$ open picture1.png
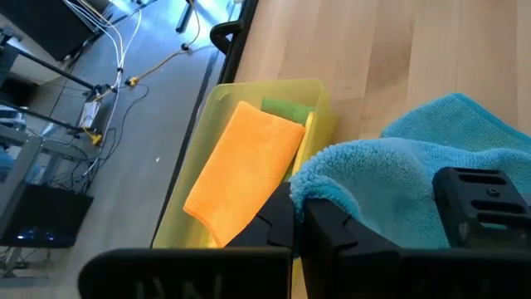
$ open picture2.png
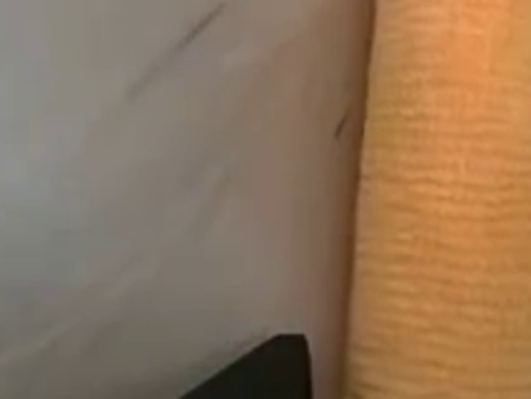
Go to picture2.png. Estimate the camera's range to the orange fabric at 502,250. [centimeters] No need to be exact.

11 cm

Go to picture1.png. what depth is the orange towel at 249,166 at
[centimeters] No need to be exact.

30 cm

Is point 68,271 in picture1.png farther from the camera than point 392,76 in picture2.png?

yes

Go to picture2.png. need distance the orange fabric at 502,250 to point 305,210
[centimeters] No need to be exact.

3 cm

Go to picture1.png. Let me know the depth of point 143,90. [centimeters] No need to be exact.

270 cm

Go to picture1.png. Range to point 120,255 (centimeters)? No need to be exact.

3 cm

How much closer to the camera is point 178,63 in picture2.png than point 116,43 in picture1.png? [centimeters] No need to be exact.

342 cm

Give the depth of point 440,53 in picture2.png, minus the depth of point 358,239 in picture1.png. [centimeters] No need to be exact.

5 cm

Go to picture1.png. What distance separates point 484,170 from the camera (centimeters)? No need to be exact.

15 cm

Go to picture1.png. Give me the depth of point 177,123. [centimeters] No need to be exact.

216 cm

